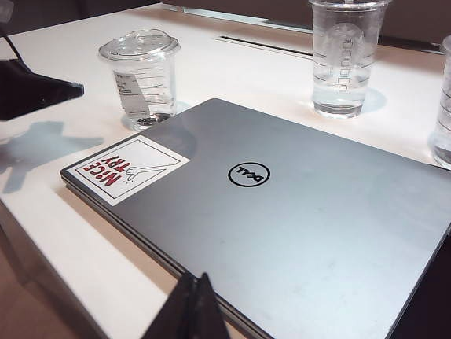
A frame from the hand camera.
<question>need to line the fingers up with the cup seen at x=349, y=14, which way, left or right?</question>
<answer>Right.</answer>
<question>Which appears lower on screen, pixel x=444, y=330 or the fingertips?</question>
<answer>Pixel x=444, y=330.</answer>
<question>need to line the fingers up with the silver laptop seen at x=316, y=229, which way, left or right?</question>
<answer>Right.</answer>
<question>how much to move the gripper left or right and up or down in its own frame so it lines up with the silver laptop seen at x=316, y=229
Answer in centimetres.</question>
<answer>Right: 7.2cm, down: 11.4cm.</answer>
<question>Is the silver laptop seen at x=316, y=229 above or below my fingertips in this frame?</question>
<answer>Above.</answer>
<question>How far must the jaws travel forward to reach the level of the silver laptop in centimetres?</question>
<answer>14.1cm.</answer>
